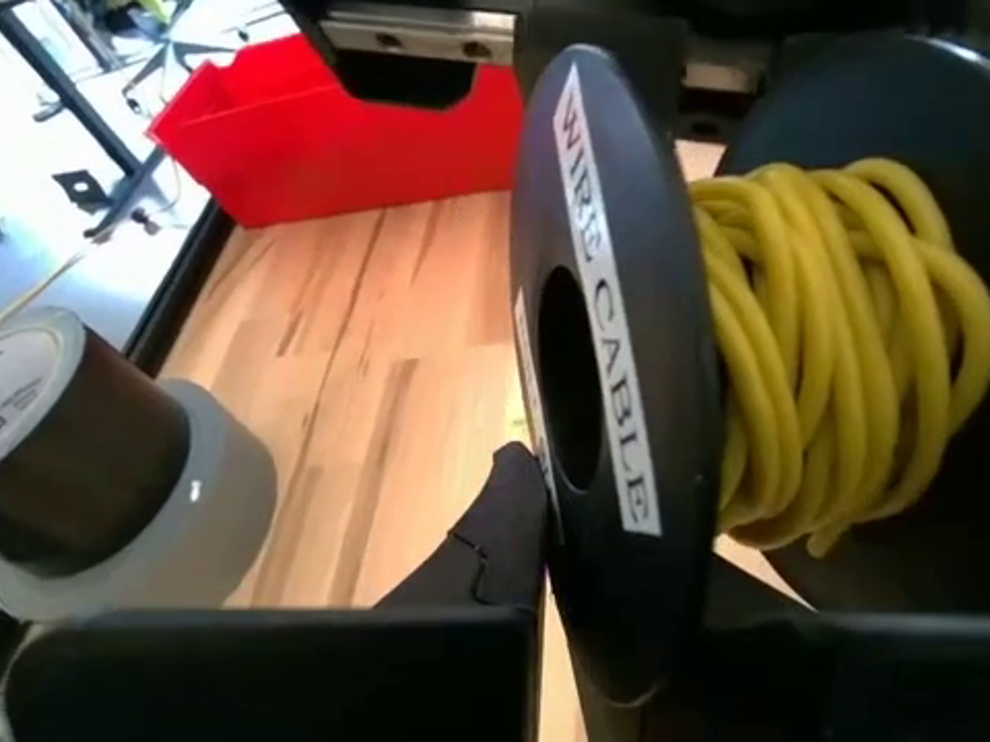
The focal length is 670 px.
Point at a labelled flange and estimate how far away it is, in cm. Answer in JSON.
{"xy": [630, 518], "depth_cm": 6.0}
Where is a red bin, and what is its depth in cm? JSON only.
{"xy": [300, 153], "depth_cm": 47.6}
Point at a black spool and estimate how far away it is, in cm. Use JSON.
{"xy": [29, 460], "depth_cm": 26.5}
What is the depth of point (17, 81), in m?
3.147
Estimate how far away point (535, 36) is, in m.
0.129
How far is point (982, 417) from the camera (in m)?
0.080
